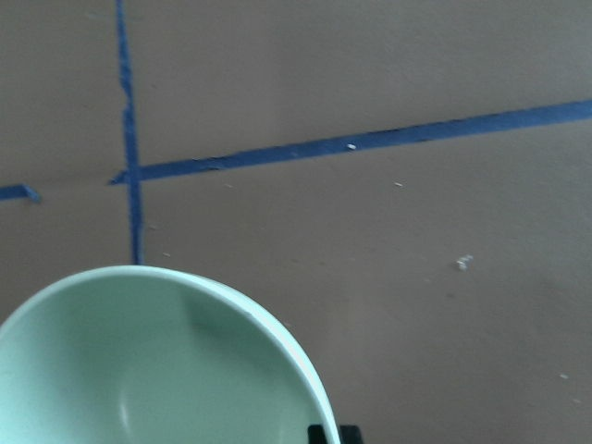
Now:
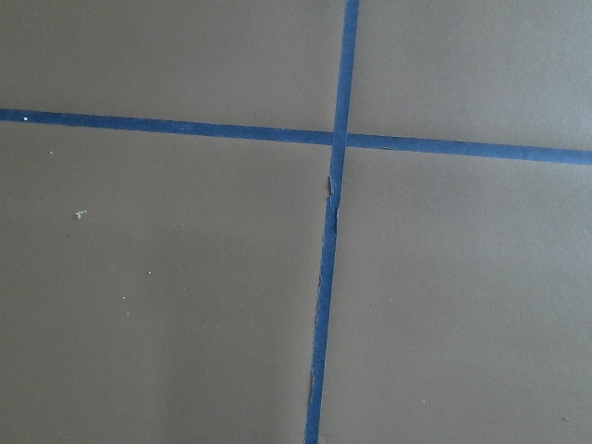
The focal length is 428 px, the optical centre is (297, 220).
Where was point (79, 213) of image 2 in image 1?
[461, 261]
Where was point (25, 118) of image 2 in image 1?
[350, 146]
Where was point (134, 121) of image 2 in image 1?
[516, 115]
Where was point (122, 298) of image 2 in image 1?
[560, 377]
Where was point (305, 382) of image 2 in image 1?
out of view
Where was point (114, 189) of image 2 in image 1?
[507, 216]
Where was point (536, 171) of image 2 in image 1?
out of view
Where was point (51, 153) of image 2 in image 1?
[398, 185]
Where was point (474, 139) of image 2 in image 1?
out of view
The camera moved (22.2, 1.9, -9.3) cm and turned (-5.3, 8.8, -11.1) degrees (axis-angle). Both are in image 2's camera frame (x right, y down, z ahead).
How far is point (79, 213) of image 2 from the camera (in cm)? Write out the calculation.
Same point in image 1: (461, 261)
Lens distortion: small
Corrected for the turn = (461, 261) rotated by (5.3, -8.8, 11.1) degrees = (382, 244)
Parallax in x = 382 - 79 = 303 px
Pixels from centre = 382 - 297 = 85 px
Depth = (focal length * move right - pixels from centre * move ahead) / parallax = (428 * 22.2 - 85 * (-9.3)) / 303 = (9501.6 - (-790.5)) / 303 = 10292.1 / 303 = 34.0 cm
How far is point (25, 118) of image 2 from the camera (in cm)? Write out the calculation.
Same point in image 1: (350, 146)
Lens distortion: small
Corrected for the turn = (350, 146) rotated by (5.3, -8.8, 11.1) degrees = (302, 111)
Parallax in x = 302 - 25 = 277 px
Pixels from centre = 302 - 297 = 5 px
Depth = (focal length * move right - pixels from centre * move ahead) / parallax = (428 * 22.2 - 5 * (-9.3)) / 277 = (9501.6 - (-46.5)) / 277 = 9548.1 / 277 = 34.5 cm
